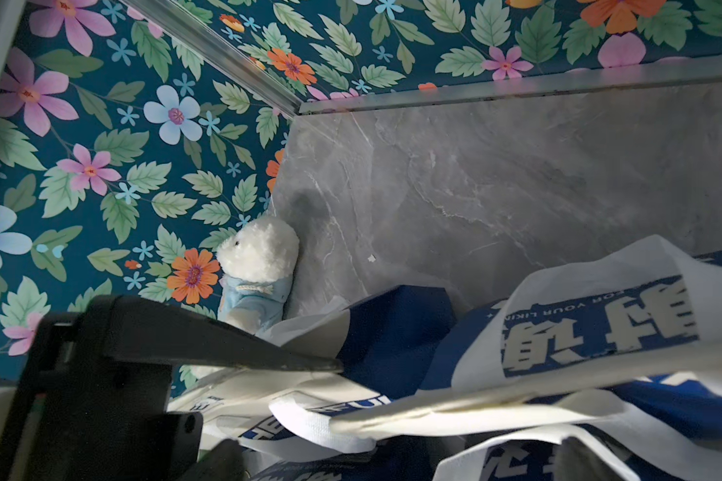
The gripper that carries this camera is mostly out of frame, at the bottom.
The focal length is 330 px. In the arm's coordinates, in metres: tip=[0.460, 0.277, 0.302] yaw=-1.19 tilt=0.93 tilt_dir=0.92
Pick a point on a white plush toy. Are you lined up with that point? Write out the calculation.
White plush toy: pixel (259, 258)
Going straight down, the gripper lands at: (559, 402)
Offset right in the image ≈ -0.370 m
Offset up in the image ≈ 0.179 m
Image right, in the arm's axes = (cos(yaw), sin(yaw)) = (cos(-1.19), sin(-1.19)) = (0.372, -0.928)
Image up, in the arm's axes = (-sin(yaw), cos(yaw)) = (0.928, 0.372)
Move = offset right × image right + offset up × image up = -0.370 × (0.372, -0.928) + 0.179 × (0.928, 0.372) = (0.028, 0.410) m
Target = tip + move = (0.460, 0.277) + (0.028, 0.410) = (0.488, 0.687) m
Length of the move = √(0.028² + 0.410²) = 0.411 m
Lined up (within 0.02 m)? 0.411 ≥ 0.02, so no
